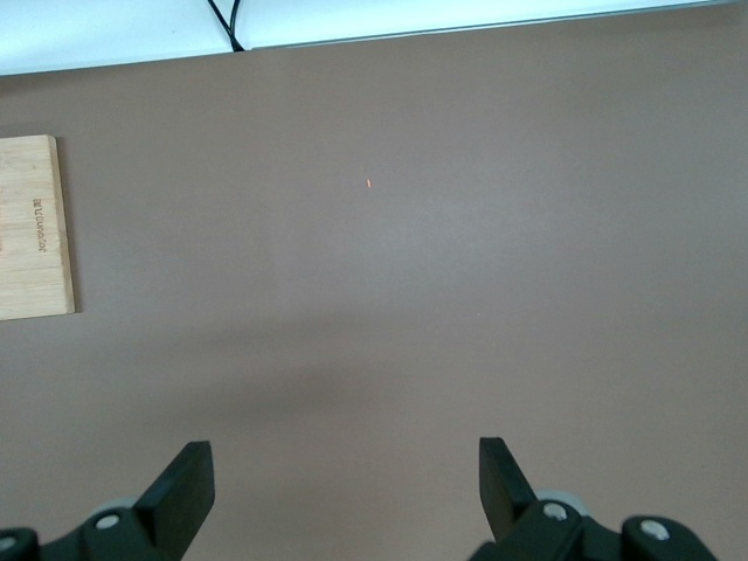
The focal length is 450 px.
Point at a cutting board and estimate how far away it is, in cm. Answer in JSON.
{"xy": [35, 260], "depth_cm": 59.1}
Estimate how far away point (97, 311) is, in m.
0.611
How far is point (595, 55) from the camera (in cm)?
60.8
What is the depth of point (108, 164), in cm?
60.7
